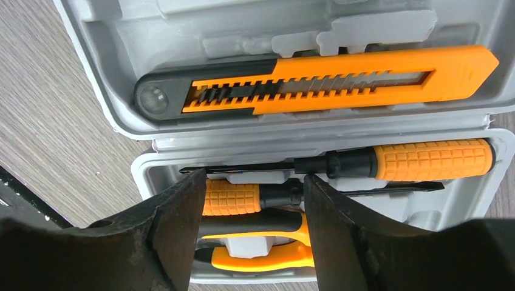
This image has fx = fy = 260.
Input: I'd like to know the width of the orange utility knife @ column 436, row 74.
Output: roughly 2.3cm
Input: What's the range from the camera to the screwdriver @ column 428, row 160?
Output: The screwdriver @ column 428, row 160 sits about 13.0cm away.
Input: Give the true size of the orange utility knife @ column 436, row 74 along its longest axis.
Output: My estimate is 15.7cm.
